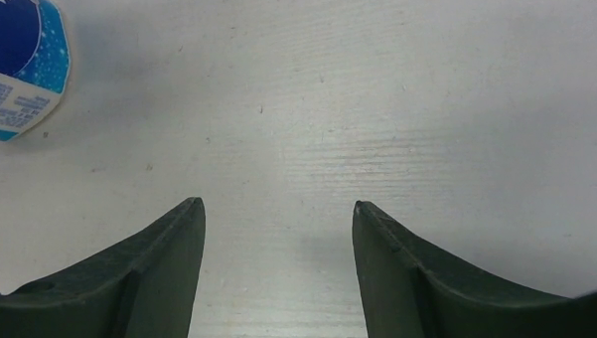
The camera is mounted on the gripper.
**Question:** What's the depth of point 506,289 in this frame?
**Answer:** 7.5 centimeters.

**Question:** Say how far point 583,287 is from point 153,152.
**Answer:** 23.7 centimeters.

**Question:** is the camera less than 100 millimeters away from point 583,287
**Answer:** No.

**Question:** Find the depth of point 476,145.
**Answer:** 21.1 centimeters.

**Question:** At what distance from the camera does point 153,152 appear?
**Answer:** 26.9 centimeters.

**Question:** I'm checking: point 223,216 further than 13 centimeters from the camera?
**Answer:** Yes.

